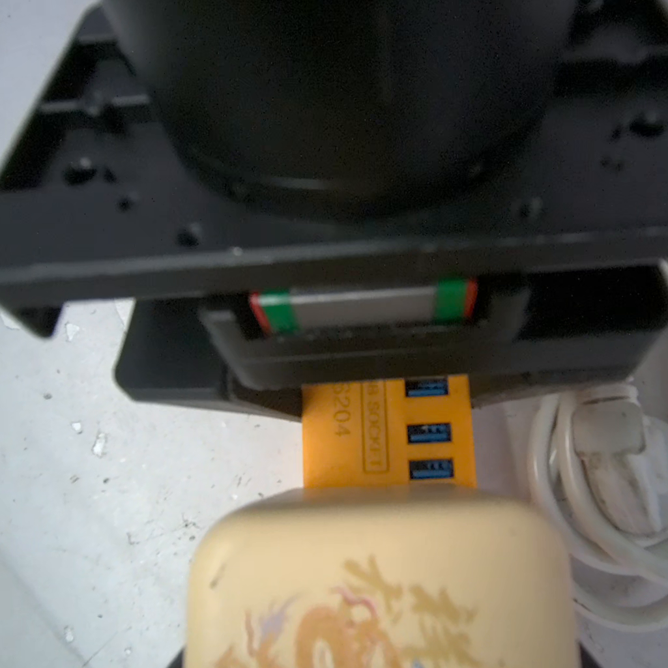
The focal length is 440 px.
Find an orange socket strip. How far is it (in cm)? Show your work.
Position in the image: (379, 435)
Opposite edges: (302, 437), (471, 431)
Apparent size = √((471 − 302)² + (437 − 431)²) = 169 px
Physical size ≈ 4.2 cm
Distance = focal length × physical size / apparent size = 440 × 4.2 / 169 = 10.9 cm
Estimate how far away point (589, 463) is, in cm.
13.3
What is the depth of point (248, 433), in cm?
15.5
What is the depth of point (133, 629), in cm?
14.5
